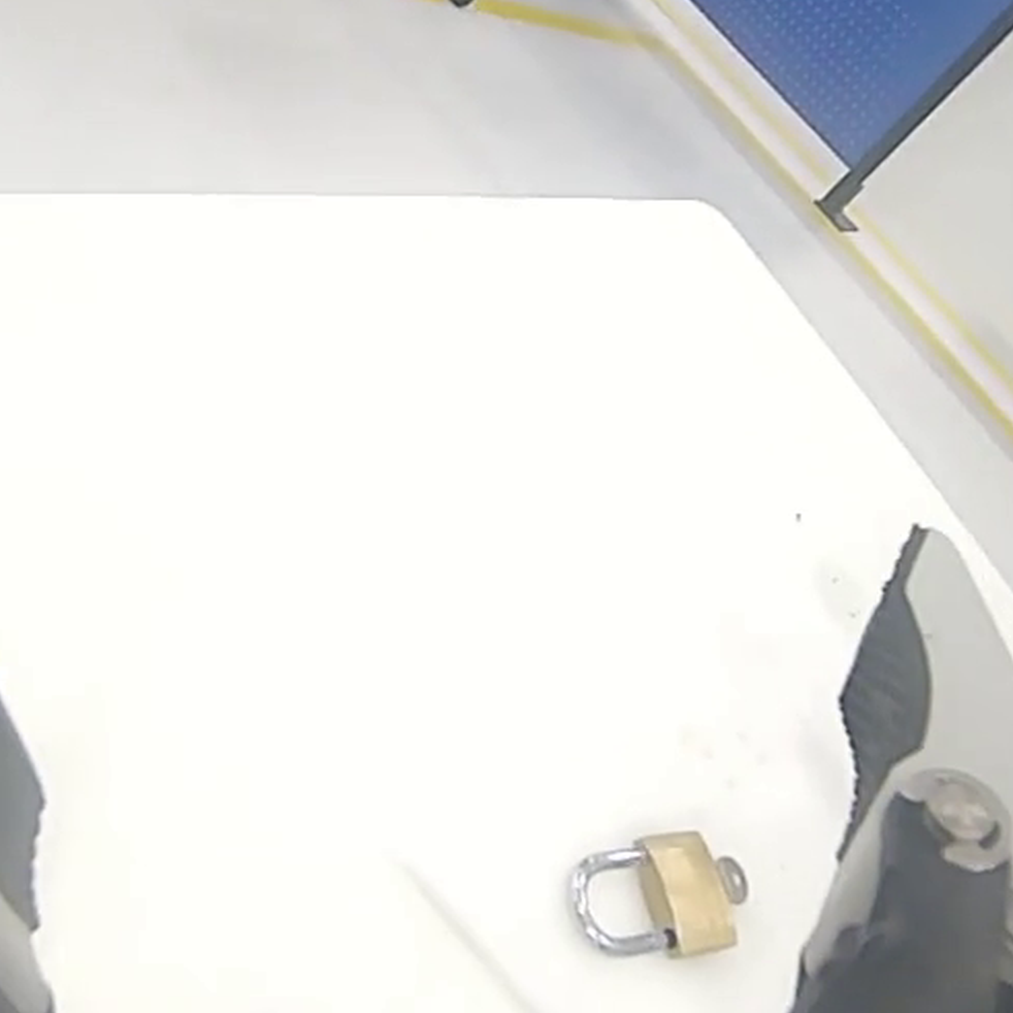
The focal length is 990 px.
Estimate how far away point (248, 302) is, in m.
0.465
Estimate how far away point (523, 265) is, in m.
0.608
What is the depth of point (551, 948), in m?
0.352
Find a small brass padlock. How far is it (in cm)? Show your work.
Position in the image: (688, 890)
Endpoints: (659, 834), (659, 950)
Size in pixels = 950 - 834 = 116 px
Actual size ≈ 4.4 cm
Distance = focal length · actual size / size in pixels = 990 · 4.4 / 116 = 37.6 cm
